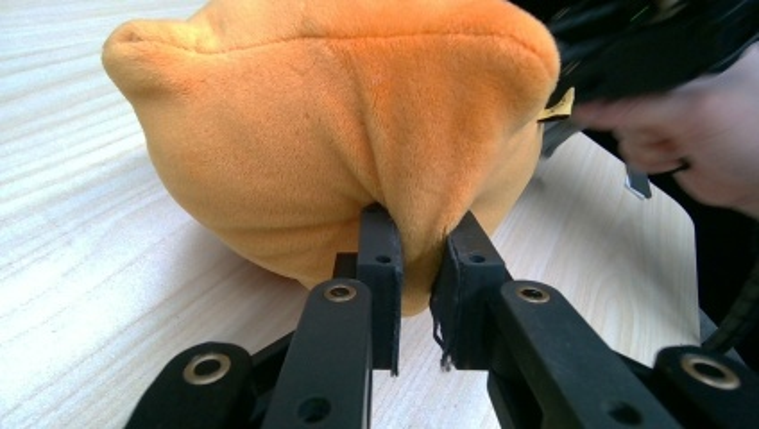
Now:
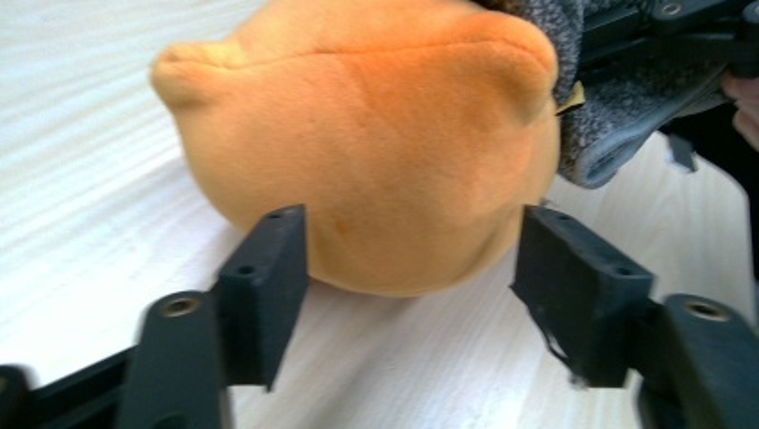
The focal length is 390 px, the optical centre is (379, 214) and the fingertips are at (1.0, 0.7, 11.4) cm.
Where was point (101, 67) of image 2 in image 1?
[51, 46]
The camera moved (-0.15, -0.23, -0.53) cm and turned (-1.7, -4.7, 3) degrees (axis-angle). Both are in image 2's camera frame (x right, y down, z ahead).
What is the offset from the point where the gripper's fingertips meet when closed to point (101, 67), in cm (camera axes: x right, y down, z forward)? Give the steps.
In image 1: (51, 46)
Lens distortion: small
Without the rotation = (51, 46) rotated by (1.7, 4.7, -3) degrees = (91, 59)
Disparity in x = 91 - 101 = -10 px
Pixels from centre = 91 - 379 = -288 px
Depth = (focal length * move right - pixels from centre * move ahead) / disparity = (390 * (-0.15) - (-288) * (-0.53)) / (-10) = (-58.5 - 152.64) / (-10) = -211.14 / (-10) = 21.1 cm
Right of the camera: about -15.2 cm
Down from the camera: about -8.1 cm
From the fingertips = (right, down, depth) - fingertips = (-15.2, -8.1, 21.1) - (1.0, 0.7, 11.4) = (-16.2, -8.8, 9.7) cm
If I closed now, would that point be between the fingertips? no
